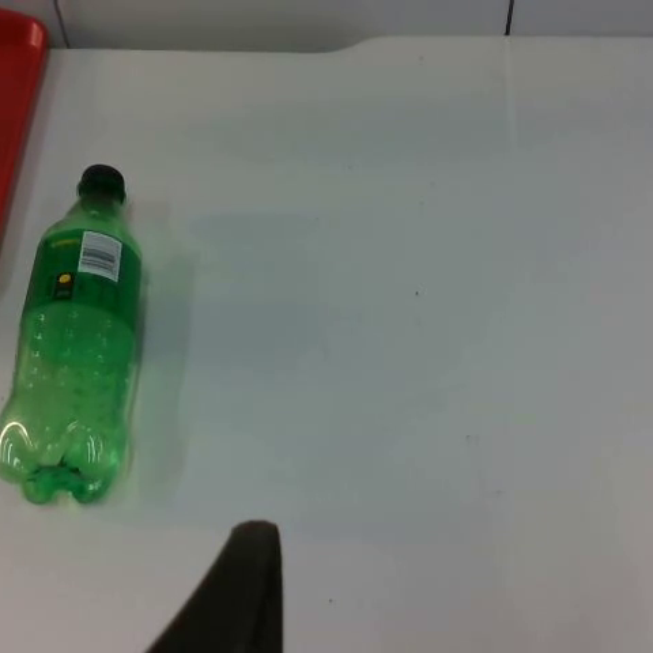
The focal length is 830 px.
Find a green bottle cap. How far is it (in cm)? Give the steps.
Location: (102, 180)
Edge pixels: (81, 179), (124, 185)
Size in pixels = √((124 − 81)² + (185 − 179)²) = 43 px
True size ≈ 2.8 cm
Depth = focal length × true size / size in pixels = 830 × 2.8 / 43 = 54.0 cm
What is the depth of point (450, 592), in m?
0.405
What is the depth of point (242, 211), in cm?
59.2
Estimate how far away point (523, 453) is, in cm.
45.3
